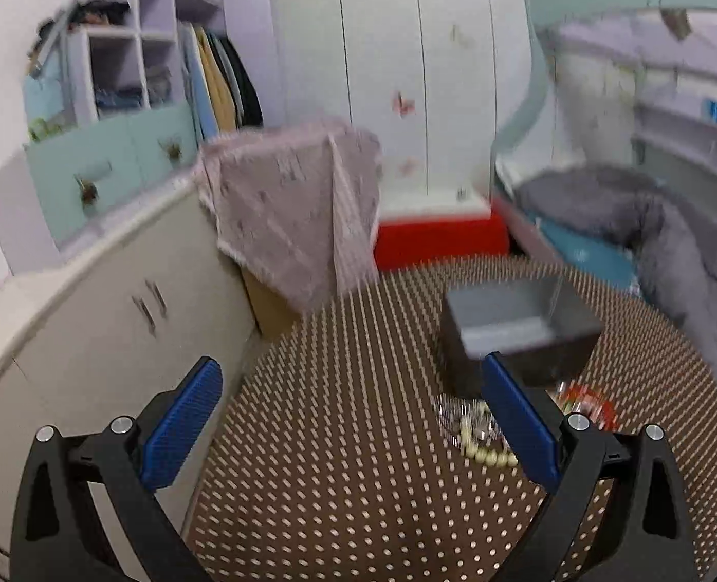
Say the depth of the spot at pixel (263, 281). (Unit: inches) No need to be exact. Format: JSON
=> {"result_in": 46}
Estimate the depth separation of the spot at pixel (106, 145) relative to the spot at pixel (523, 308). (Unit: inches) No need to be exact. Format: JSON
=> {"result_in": 9}
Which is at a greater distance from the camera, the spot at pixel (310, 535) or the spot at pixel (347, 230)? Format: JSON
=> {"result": "spot at pixel (347, 230)"}
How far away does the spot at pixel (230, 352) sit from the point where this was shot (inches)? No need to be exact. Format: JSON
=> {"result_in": 44}
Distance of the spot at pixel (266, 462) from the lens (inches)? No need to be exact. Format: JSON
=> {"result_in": 9}
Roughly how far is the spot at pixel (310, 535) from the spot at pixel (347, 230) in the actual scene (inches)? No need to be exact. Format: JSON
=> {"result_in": 34}
